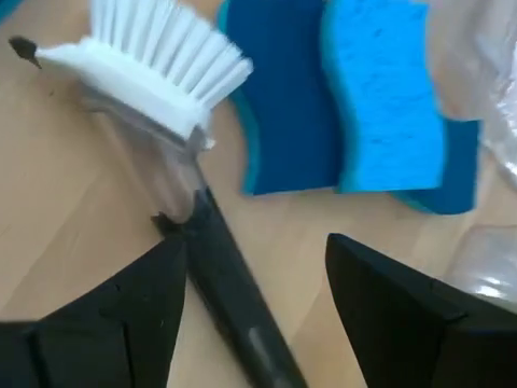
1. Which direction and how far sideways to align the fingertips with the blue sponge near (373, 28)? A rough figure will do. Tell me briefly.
Close to 70 mm to the right.
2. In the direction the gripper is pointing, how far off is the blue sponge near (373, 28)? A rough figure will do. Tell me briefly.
I'd say 101 mm.
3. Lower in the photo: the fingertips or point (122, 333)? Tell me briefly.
Point (122, 333) is lower in the photo.
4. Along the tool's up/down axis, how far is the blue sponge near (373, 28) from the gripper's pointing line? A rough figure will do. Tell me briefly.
Offset is 71 mm up.
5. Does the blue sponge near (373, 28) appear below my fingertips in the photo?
No.
